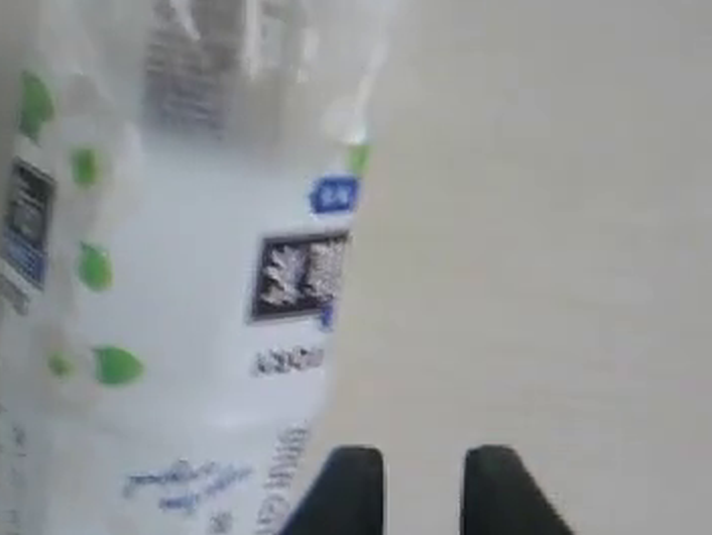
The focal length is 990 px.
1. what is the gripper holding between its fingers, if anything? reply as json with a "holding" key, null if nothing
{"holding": null}
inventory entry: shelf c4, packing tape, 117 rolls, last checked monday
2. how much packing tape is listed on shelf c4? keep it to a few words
117 rolls
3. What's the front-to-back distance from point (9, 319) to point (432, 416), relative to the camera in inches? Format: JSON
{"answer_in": 2.2}
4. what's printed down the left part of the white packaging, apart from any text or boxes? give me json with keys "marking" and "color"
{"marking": "leaf shapes", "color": "green"}
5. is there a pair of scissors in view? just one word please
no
